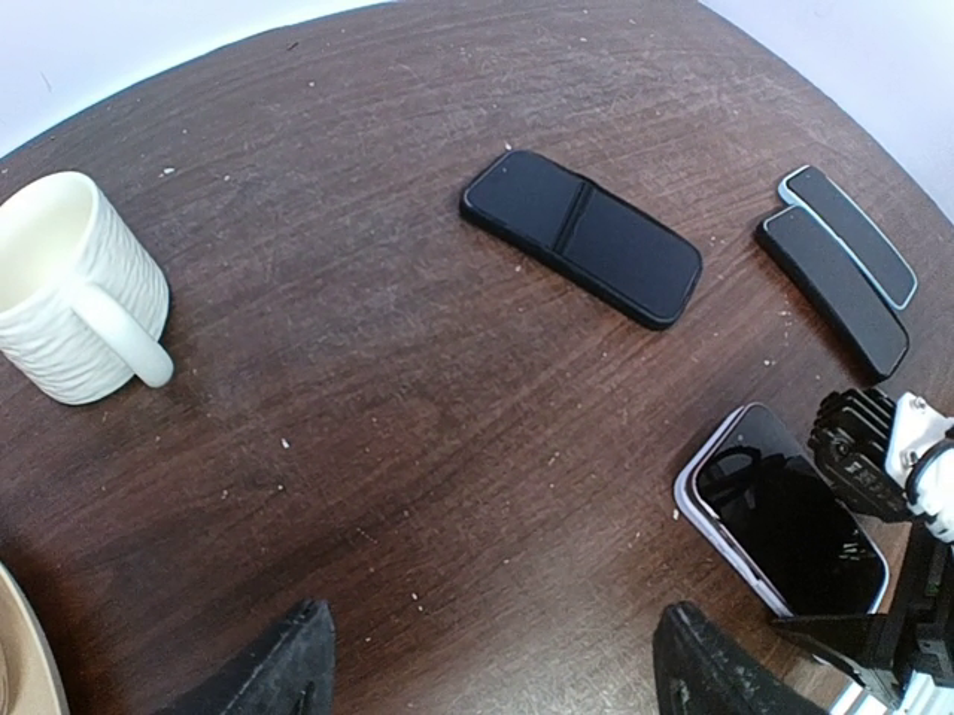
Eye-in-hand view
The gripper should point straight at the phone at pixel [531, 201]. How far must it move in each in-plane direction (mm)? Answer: 22 millimetres right and 60 millimetres up
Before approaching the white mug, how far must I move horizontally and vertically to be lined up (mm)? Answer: 178 millimetres left and 49 millimetres up
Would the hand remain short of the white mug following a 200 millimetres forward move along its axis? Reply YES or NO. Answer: NO
